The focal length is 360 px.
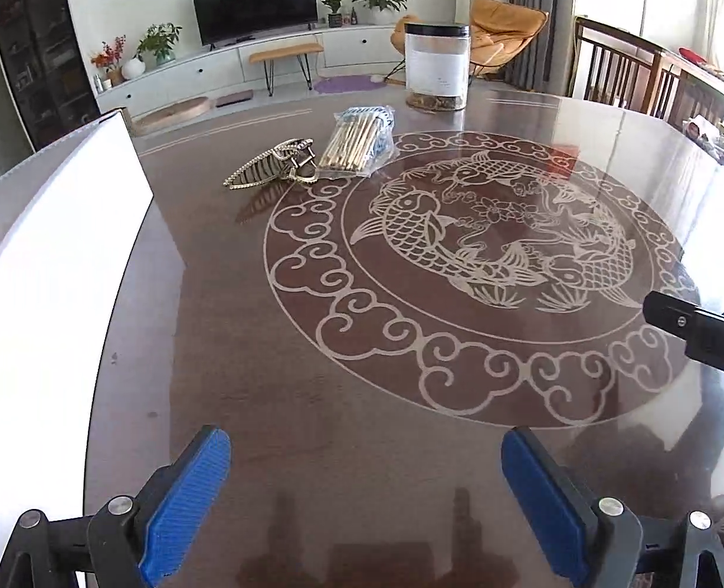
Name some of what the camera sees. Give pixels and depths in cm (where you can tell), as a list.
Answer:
- white sorting box (47, 299)
- gold hair clip (271, 172): 30.3 cm
- dark glossy table (230, 370): 17.5 cm
- black lid (438, 30): 34.4 cm

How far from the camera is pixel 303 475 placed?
0.138 meters

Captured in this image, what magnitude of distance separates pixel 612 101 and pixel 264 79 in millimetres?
2362

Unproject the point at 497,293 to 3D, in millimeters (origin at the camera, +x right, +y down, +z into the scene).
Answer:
(79, -1, 204)

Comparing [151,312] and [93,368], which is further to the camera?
[151,312]

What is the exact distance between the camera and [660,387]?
15.2cm

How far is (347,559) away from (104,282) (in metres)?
0.221

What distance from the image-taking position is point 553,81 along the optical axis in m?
1.995

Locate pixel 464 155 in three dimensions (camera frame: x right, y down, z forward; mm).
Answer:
(99, -137, 328)

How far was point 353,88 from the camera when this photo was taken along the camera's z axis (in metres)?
2.063

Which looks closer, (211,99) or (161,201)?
(161,201)

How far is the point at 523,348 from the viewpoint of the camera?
17.7cm

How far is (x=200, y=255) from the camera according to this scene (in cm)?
23.9

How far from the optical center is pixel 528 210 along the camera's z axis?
0.866 feet

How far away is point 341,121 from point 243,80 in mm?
2513

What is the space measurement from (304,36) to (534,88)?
1.667 m

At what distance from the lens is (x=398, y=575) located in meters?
0.108

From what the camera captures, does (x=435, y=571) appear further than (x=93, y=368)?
No
